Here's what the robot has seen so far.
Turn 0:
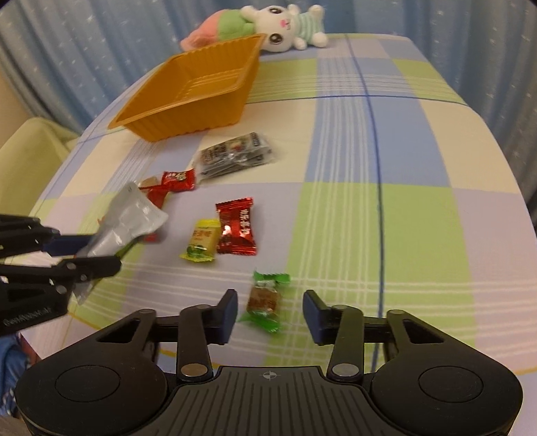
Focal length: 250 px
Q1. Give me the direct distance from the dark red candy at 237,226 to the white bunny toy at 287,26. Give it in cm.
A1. 49 centimeters

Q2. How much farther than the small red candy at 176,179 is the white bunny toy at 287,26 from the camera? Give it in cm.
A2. 18 centimeters

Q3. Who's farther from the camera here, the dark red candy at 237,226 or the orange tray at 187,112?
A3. the orange tray

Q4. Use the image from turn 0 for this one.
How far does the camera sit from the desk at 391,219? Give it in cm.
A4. 20 centimeters

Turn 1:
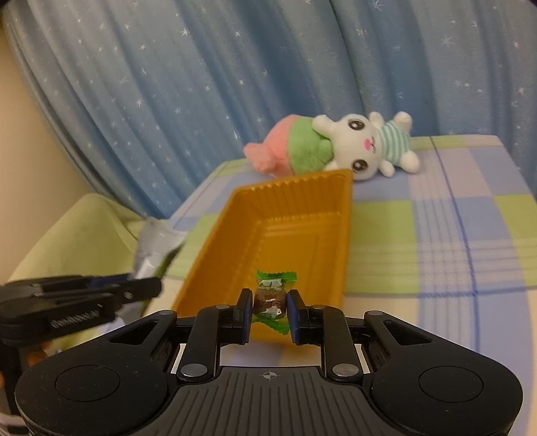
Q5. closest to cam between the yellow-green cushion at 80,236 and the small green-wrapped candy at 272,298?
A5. the small green-wrapped candy

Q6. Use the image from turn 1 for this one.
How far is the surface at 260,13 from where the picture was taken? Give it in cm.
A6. 54 centimeters

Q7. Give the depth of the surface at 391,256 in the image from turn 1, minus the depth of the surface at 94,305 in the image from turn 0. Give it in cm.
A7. 10 centimeters

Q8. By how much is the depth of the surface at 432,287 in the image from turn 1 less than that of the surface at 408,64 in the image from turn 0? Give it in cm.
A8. 12 centimeters

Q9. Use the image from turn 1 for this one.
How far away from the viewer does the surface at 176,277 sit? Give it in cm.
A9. 46 centimeters

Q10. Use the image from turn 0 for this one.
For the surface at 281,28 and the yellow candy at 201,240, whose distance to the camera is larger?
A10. the surface at 281,28

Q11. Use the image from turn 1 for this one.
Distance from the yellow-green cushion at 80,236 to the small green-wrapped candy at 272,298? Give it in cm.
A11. 132 centimeters

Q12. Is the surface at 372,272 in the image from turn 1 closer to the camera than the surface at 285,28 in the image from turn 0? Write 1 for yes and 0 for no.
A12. 1

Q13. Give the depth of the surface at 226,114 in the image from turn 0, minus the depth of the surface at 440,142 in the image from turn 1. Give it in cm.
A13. -14 centimeters

